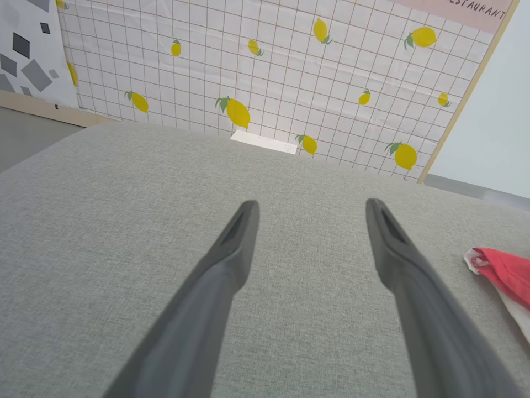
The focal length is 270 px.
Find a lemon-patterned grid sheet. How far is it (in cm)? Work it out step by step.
Location: (340, 73)
Endpoints: (60, 18), (457, 103)
Span in the image = sqrt((457 - 60)^2 + (103 - 18)^2) = 406 px
Real span: about 125.4 cm
Depth = focal length * real span / span in the image = 270 * 125.4 / 406 = 83.4 cm
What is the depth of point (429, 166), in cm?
95.1
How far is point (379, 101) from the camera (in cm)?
84.9
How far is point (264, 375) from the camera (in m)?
0.169
